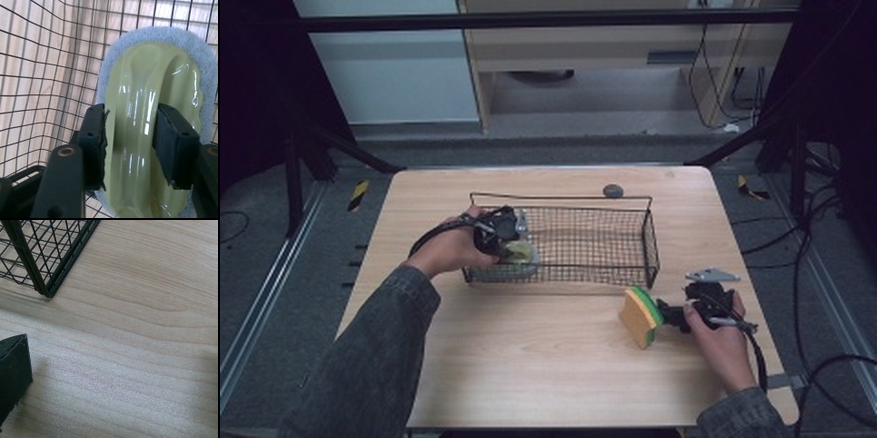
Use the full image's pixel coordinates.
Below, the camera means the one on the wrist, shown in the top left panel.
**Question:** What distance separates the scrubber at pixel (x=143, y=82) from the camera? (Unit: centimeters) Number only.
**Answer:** 8.8

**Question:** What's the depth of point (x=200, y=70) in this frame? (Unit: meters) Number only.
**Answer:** 0.099

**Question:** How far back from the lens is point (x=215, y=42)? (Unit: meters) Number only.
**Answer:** 0.134

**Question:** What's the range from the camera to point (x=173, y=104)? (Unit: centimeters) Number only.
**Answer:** 9.8

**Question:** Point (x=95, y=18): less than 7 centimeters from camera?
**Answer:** Nope

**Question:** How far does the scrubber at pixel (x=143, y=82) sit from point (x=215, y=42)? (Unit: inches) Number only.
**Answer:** 3.2

